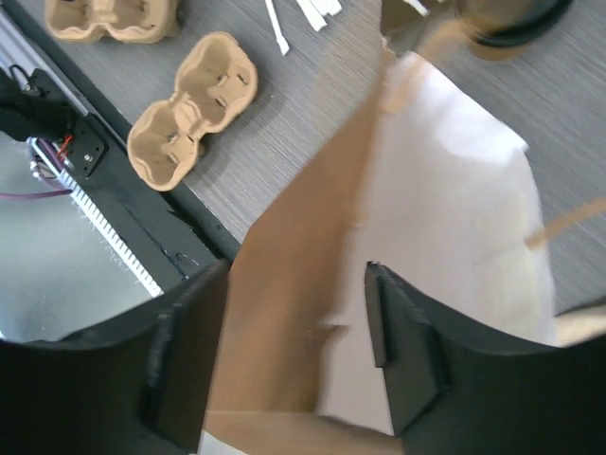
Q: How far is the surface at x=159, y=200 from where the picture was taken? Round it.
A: 54 centimetres
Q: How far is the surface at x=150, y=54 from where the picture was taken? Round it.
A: 53 centimetres
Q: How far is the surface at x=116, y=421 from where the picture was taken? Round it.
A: 7 centimetres
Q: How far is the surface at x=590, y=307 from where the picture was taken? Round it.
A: 36 centimetres
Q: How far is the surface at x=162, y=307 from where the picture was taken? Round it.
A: 9 centimetres
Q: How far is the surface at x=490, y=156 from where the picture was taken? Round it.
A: 38 centimetres
